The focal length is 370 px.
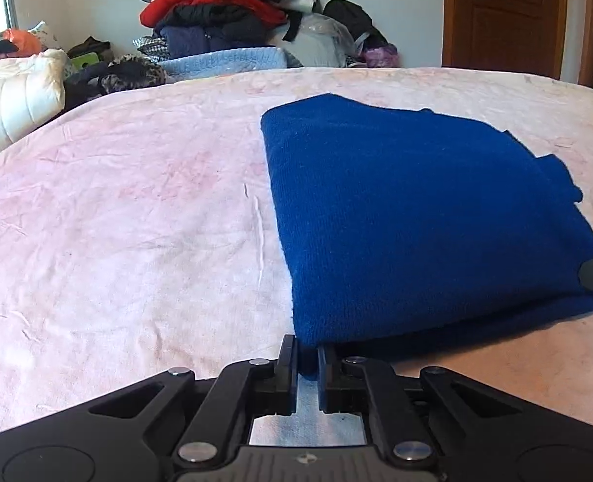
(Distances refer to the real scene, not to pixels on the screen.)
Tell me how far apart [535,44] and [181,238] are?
2.618m

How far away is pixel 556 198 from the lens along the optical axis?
0.181 meters

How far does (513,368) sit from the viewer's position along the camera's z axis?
0.139 m

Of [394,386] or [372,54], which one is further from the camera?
[372,54]

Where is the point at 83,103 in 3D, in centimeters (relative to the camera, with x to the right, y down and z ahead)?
(-43.3, -28.2, 62.0)

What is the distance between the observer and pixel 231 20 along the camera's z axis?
1.393 m

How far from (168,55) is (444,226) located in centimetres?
163.6

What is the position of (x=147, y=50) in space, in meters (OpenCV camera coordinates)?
(-0.690, -0.881, 1.431)

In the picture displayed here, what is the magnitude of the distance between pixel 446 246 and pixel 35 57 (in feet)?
2.815

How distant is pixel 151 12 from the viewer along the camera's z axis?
1484mm

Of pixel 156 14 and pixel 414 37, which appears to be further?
pixel 414 37

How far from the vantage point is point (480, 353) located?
14.5 centimetres

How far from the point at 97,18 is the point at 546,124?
9.239 ft

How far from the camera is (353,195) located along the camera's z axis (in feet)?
0.618

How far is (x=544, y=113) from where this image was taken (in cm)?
41.7

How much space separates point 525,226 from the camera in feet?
0.548

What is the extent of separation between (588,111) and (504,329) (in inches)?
21.40

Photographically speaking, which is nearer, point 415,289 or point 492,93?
point 415,289

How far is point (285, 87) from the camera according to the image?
51.4 centimetres

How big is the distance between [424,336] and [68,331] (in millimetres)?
192

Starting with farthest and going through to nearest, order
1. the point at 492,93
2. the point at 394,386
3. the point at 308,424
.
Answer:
the point at 492,93, the point at 308,424, the point at 394,386

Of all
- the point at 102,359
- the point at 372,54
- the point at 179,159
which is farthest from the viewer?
the point at 372,54

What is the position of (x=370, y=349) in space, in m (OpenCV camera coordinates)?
(0.030, 0.044, 0.144)
